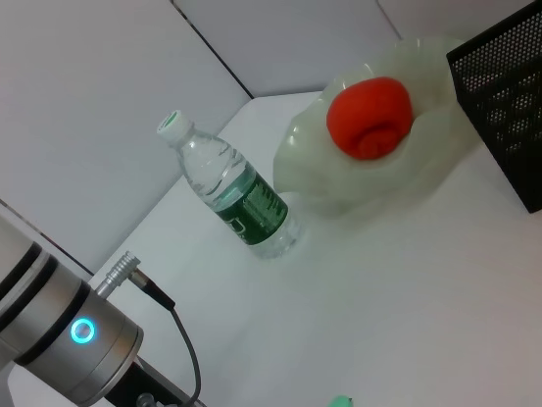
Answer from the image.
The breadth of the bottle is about 59 millimeters.
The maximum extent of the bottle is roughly 182 millimeters.
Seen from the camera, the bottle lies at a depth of 576 millimeters.
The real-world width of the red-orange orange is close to 83 millimeters.
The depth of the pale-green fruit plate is 544 millimeters.
